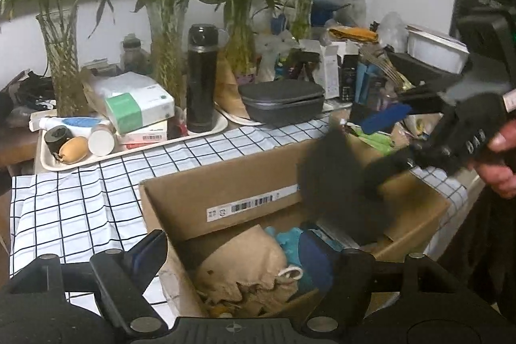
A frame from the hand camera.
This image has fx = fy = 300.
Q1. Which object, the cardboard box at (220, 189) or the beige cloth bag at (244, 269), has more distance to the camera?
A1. cardboard box

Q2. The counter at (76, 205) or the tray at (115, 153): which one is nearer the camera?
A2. counter

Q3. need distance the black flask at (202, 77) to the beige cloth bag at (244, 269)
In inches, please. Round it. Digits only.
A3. 18

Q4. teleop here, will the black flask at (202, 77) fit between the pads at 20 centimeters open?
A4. yep

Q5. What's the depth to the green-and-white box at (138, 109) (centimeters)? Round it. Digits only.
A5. 56

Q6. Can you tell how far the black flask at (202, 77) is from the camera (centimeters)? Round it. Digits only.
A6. 59

